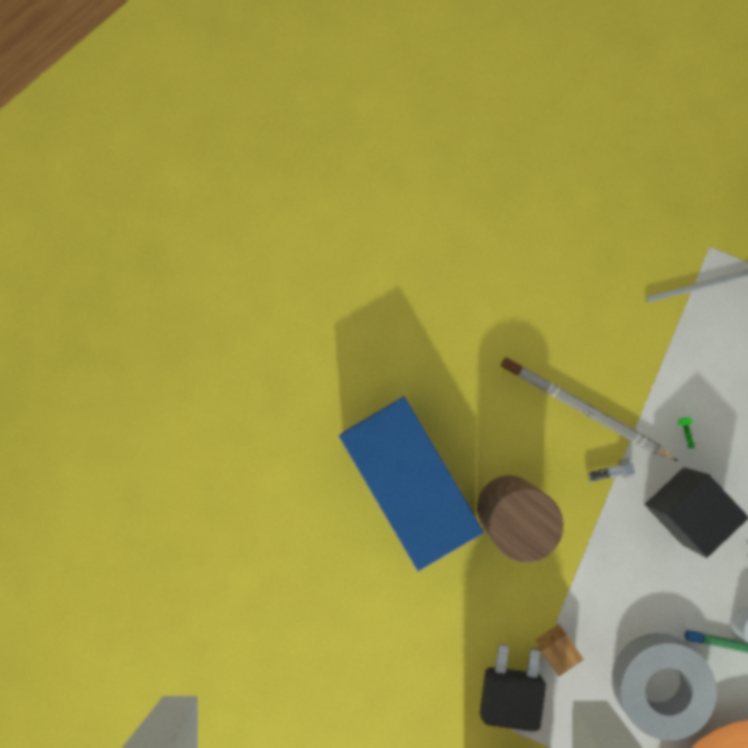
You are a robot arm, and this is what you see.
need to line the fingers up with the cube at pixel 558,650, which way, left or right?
It's right for the cube at pixel 558,650.
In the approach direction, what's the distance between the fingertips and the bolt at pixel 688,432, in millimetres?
326 millimetres along the approach axis.
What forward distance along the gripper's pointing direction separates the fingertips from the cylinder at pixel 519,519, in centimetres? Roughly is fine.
The cylinder at pixel 519,519: 27 centimetres.
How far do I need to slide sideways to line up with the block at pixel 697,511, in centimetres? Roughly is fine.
Estimate: 20 centimetres right.
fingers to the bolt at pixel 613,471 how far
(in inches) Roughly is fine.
Distance is 14 inches.
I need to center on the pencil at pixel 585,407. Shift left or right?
Right, no doubt.
